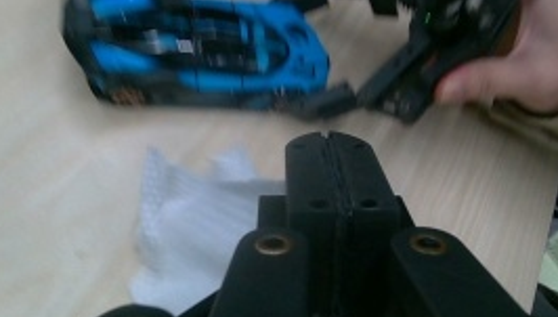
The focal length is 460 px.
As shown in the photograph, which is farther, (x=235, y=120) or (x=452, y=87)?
(x=235, y=120)

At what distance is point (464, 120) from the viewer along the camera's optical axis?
0.332 m

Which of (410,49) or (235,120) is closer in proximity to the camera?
(410,49)

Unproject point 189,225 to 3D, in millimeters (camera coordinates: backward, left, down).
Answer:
(-228, 44, 33)

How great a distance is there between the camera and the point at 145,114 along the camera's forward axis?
246 millimetres

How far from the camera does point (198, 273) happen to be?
225 mm

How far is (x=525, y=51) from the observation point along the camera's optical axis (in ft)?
0.804

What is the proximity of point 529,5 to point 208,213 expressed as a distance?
207 mm

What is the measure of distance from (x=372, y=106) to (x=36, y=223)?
6.93 inches

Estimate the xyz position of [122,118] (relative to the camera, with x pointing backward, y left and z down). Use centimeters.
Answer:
(-24.1, 8.3, -2.1)

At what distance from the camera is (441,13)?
228 millimetres

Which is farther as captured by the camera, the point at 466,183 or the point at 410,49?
the point at 466,183

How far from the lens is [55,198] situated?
0.705ft

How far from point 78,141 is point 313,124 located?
0.442 feet

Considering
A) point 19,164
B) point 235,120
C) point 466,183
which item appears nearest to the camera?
point 19,164

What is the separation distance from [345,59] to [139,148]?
15.4cm

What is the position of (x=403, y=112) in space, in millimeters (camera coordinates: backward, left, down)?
(-244, -67, -25)

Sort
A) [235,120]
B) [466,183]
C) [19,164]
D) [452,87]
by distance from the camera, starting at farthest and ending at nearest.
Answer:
[466,183] → [235,120] → [452,87] → [19,164]

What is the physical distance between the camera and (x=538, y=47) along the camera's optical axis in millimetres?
245

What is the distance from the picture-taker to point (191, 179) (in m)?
0.242

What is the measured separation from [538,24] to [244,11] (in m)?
0.164

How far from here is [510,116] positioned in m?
0.315

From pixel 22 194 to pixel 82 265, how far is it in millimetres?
44
